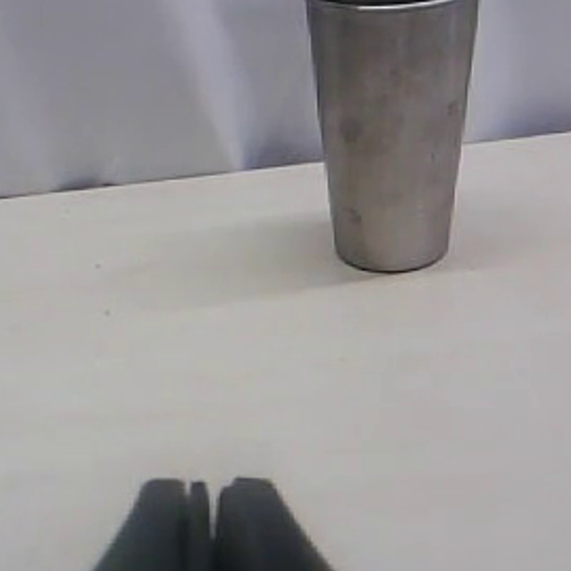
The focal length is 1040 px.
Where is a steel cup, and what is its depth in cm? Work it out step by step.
Pixel: (392, 111)
Endpoints: (318, 115), (466, 115)
Apparent size = 466 - 318 = 148 px
Real size ≈ 7.2 cm
Distance = focal length * real size / apparent size = 1040 * 7.2 / 148 = 50.6 cm
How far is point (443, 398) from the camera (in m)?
0.452
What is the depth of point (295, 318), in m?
0.520
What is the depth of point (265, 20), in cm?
64.1
